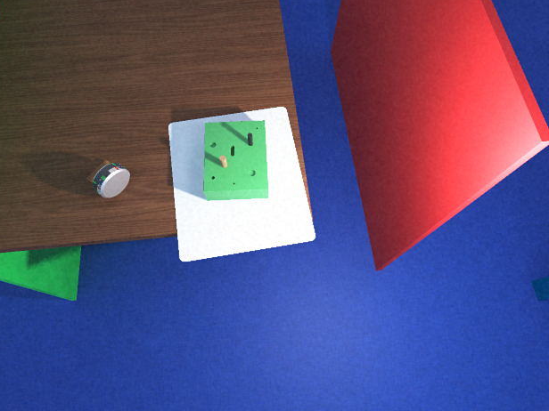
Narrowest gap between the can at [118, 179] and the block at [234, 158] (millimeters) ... 185 mm
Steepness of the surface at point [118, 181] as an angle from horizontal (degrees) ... 90°
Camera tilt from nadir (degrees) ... 21°
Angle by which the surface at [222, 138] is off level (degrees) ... 0°
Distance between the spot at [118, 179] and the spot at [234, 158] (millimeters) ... 280 mm
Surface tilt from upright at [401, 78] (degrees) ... 0°
